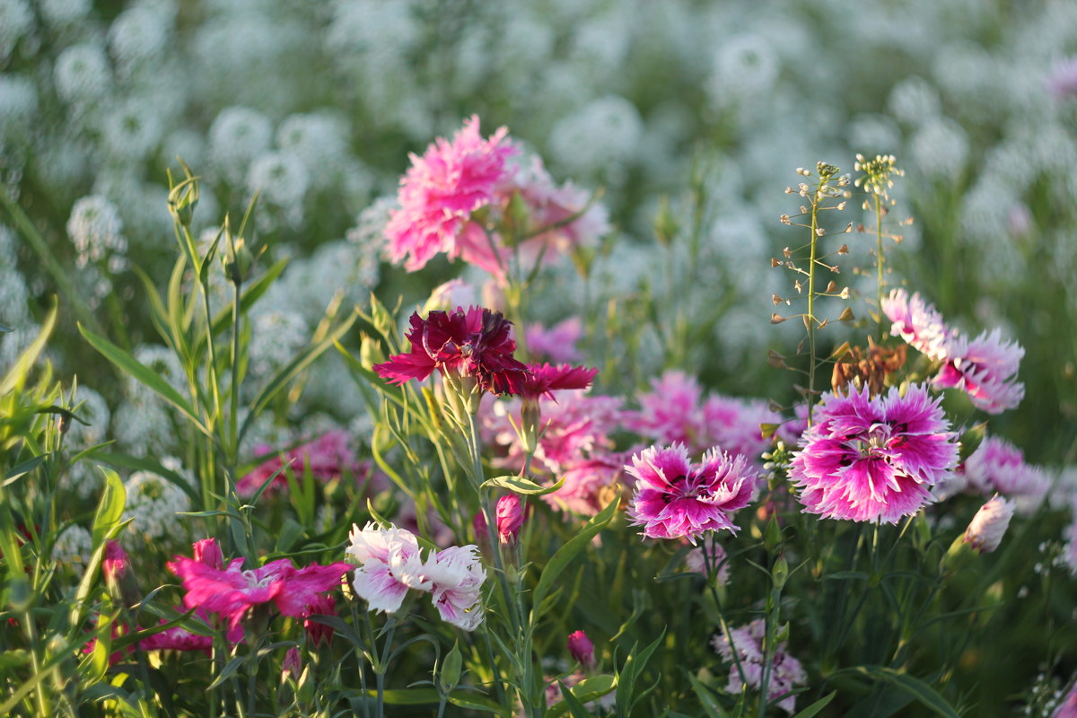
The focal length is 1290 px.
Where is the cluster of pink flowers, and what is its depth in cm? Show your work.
Pixel: (480, 188)
Opposite edges: (398, 200), (603, 209)
Apparent span = √((603 - 398)² + (209 - 200)²) = 205 px
Actual span ≈ 7.4 cm
Depth = focal length × actual span / apparent span = 1290 × 7.4 / 205 = 46.6 cm
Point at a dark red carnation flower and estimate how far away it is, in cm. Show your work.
Pixel: (459, 351)
Opposite edges: (373, 365), (527, 368)
Apparent span = √((527 - 373)² + (368 - 365)²) = 154 px
Actual span ≈ 4.3 cm
Depth = focal length × actual span / apparent span = 1290 × 4.3 / 154 = 36.0 cm
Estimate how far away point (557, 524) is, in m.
0.480
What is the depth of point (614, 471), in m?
0.453
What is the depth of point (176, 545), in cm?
49.0
